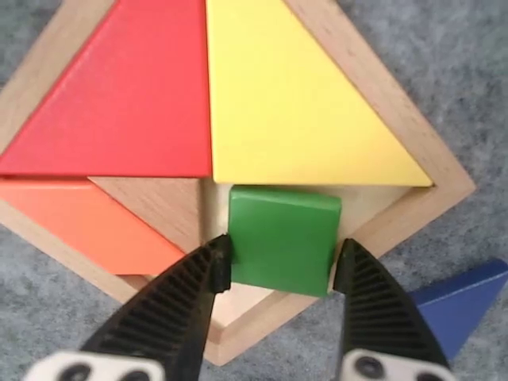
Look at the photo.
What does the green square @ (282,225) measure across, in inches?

1.4

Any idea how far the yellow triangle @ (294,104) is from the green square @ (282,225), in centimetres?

3.9

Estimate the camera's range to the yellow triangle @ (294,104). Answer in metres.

0.108

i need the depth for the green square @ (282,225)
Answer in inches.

4.6

